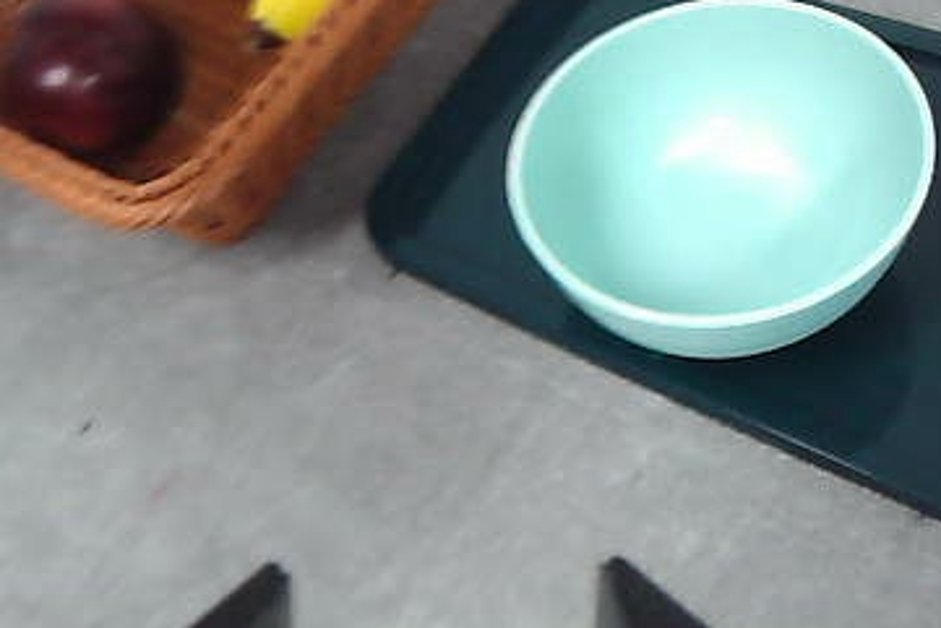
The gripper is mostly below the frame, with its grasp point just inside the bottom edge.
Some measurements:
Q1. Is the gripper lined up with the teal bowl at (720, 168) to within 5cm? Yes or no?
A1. no

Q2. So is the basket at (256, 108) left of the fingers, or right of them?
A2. left

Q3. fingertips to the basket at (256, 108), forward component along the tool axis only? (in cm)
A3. 29.2

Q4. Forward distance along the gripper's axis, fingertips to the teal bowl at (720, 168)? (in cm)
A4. 28.6

